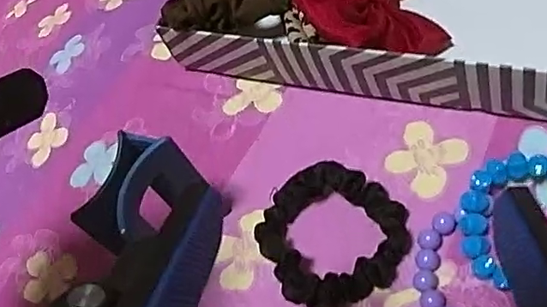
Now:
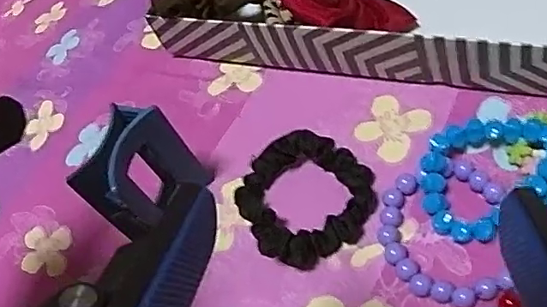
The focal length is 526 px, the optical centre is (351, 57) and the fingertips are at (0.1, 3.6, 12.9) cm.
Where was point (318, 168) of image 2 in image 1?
[346, 203]
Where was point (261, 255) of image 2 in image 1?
[286, 300]
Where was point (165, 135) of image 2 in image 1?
[176, 164]
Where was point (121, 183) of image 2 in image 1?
[130, 222]
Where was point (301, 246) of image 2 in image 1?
[329, 291]
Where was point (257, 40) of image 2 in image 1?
[278, 57]
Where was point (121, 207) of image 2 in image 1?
[129, 242]
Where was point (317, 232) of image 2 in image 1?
[346, 276]
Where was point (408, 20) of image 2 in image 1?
[442, 38]
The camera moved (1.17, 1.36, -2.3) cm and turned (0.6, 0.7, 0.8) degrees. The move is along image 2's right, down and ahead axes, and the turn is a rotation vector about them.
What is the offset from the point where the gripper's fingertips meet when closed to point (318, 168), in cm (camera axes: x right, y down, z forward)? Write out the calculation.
In image 1: (346, 203)
Lens distortion: small
Without the rotation = (346, 203) rotated by (-0.6, -0.7, -0.8) degrees = (342, 209)
Shift in y = 209 − 168 = 41 px
Pixels from centre = 209 − 57 = 152 px
Depth = (focal length × move down − pixels from centre × move ahead) ÷ shift = (526 × 1.36 − 152 × (-2.3)) ÷ 41 = (715.36 − (-349.6)) ÷ 41 = 1064.96 ÷ 41 = 26.0 cm
Right of the camera ≈ -1.7 cm
Down from the camera ≈ 5.6 cm
From the fingertips = (right, down, depth) − fingertips = (-1.7, 5.6, 26.0) − (0.1, 3.6, 12.9) = (-1.8, 2.0, 13.1) cm
Is that point where the fingertips would close? no
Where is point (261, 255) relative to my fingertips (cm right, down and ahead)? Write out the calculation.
In image 1: (286, 300)
Lens distortion: too large to triangulate
Depth ≈ 21.9 cm
Right of the camera ≈ -4.0 cm
Down from the camera ≈ 8.7 cm
From the fingertips = (right, down, depth) − fingertips = (-4.0, 8.7, 21.9) − (0.1, 3.6, 12.9) = (-4.1, 5.1, 9.0) cm
Is that point where the fingertips would close? no
